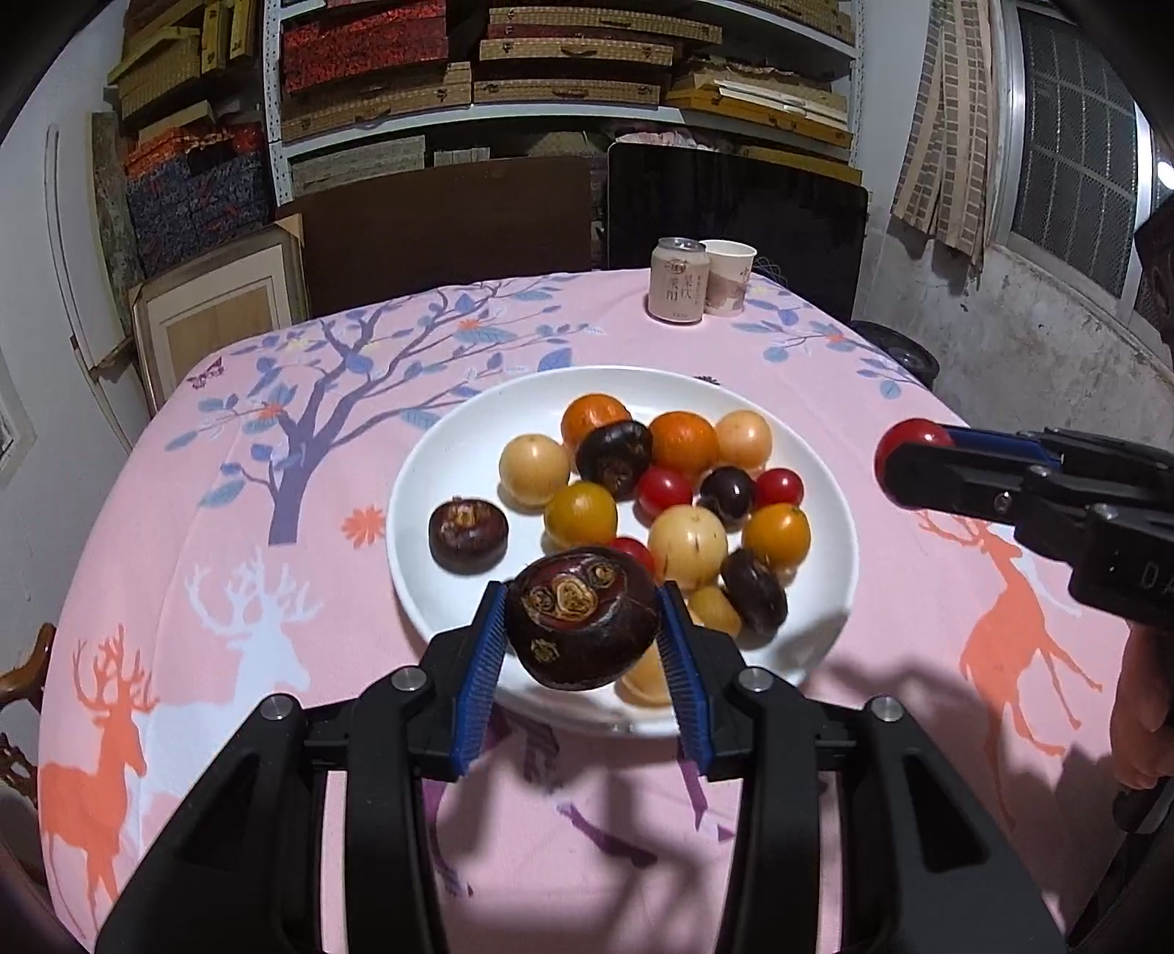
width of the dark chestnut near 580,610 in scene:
0.039 meters.
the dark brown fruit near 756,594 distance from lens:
0.180 meters.
